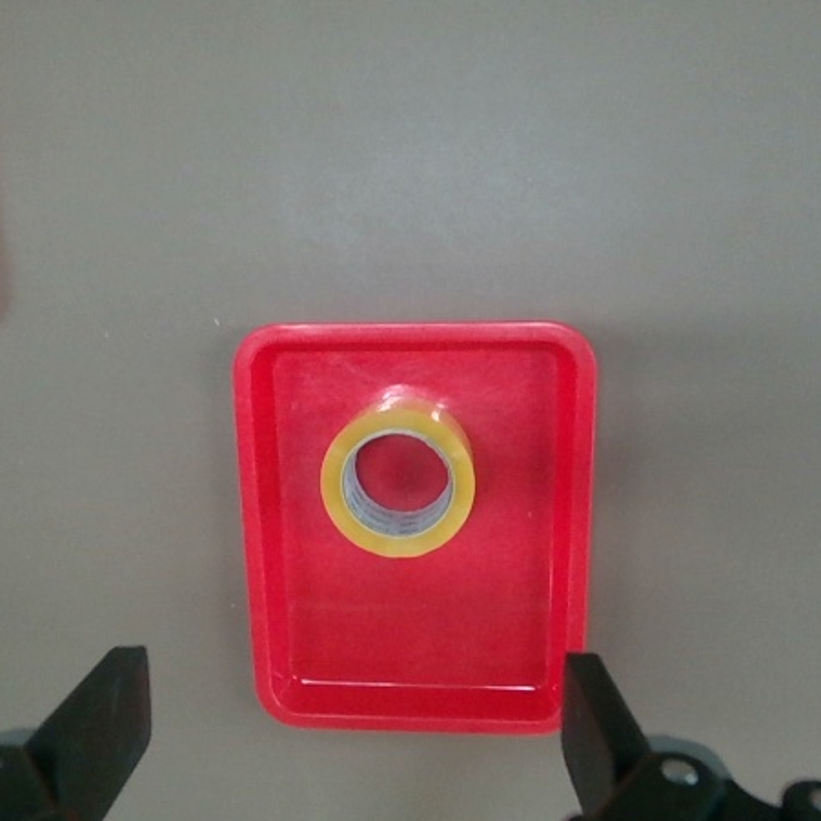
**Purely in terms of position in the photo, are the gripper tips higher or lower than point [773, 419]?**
The gripper tips are lower in the photo.

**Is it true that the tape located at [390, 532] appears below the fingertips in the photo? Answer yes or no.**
No.

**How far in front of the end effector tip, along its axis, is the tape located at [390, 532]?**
13.9 in ahead.

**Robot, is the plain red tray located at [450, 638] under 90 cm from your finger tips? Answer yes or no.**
Yes.

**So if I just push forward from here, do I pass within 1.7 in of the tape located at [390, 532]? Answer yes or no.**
No.

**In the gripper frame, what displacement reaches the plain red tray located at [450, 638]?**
You'd move 1.9 in to the right, 6.9 in down and 15.9 in forward.

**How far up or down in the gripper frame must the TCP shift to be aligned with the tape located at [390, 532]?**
The up/down offset of the tape located at [390, 532] from the tool axis, in gripper coordinates, is 2.8 in down.

